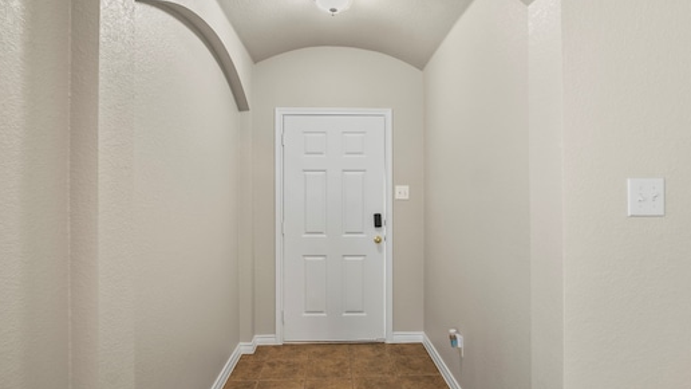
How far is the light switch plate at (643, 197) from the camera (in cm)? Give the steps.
Opposite edges: (646, 177), (646, 216)
Actual size ≈ 11.8 cm
Apparent size = 216 - 177 = 39 px
Focal length ≈ 400 px
Distance = focal length * actual size / apparent size = 400 * 11.8 / 39 = 121.0 cm
